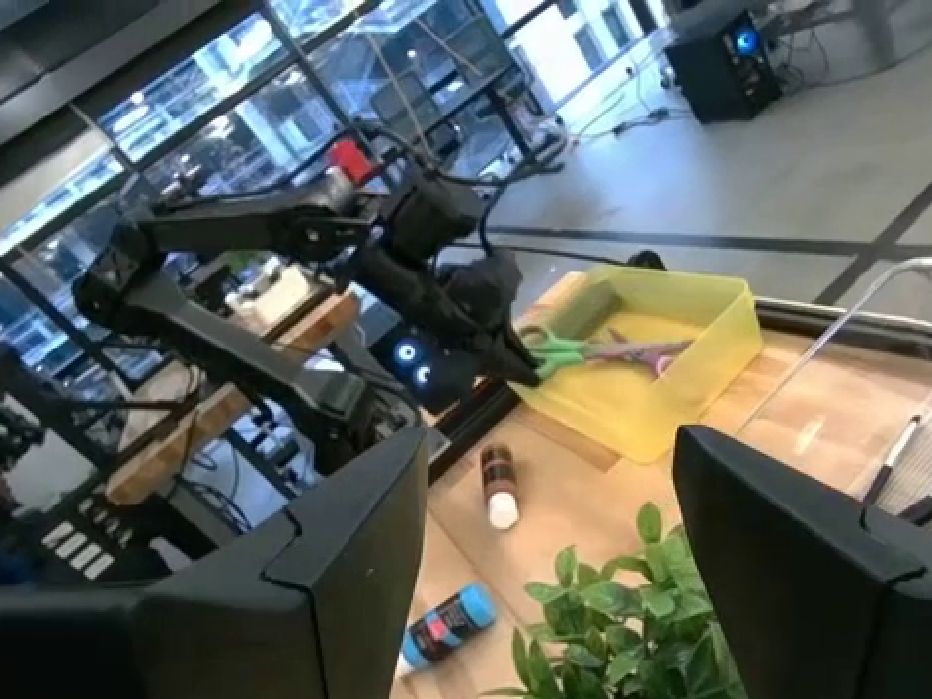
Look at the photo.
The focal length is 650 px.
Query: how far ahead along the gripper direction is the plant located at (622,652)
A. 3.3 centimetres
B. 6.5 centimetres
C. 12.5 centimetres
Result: C
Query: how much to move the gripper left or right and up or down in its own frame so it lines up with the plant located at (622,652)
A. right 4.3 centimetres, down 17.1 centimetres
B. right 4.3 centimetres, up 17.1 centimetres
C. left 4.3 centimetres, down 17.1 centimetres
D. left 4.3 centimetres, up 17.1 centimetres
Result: A
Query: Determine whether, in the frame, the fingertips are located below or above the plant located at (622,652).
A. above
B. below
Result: A
